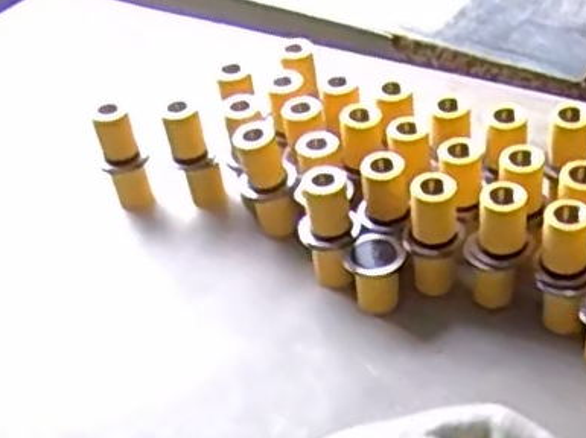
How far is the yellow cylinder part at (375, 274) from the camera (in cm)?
49.2
